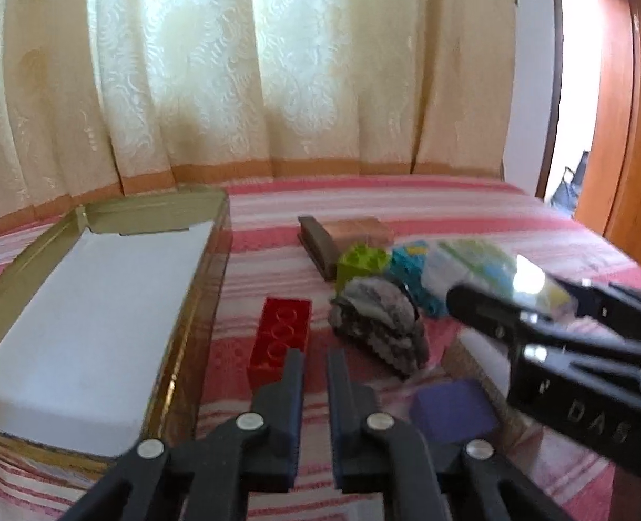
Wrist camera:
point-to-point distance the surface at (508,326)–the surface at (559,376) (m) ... 0.041
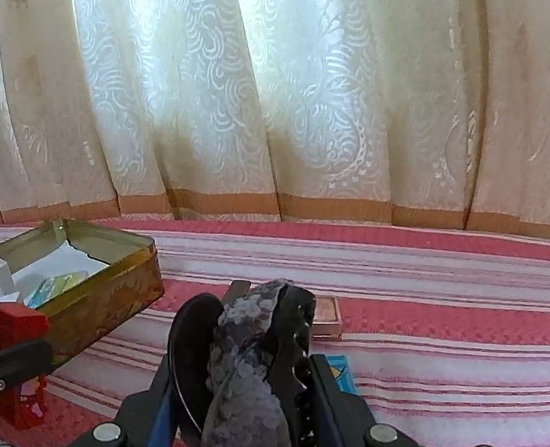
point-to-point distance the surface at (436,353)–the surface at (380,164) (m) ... 0.265
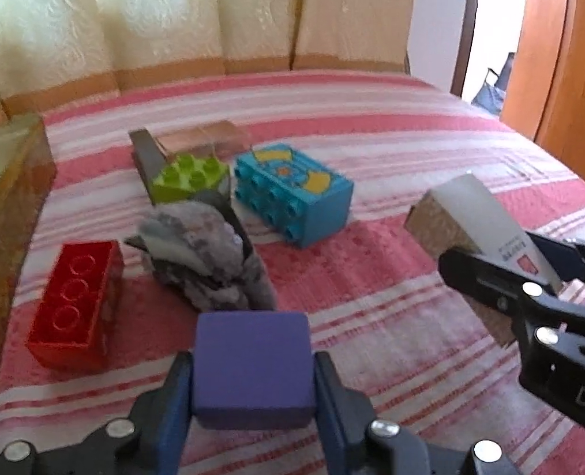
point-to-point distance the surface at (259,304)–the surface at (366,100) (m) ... 0.372
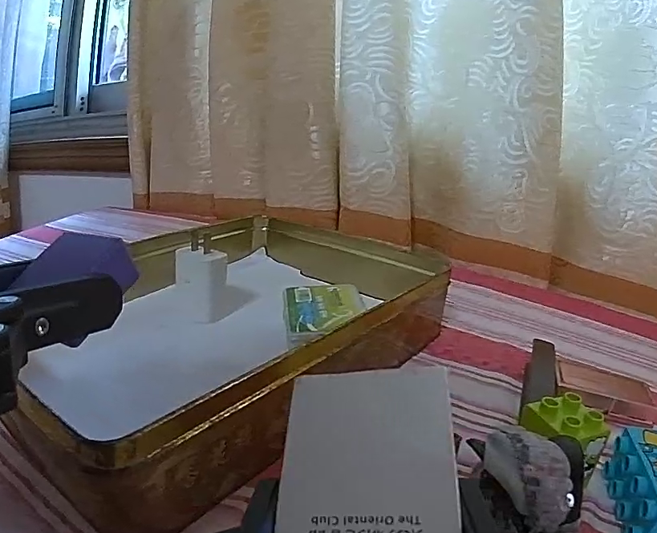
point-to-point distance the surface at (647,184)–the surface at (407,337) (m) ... 0.314
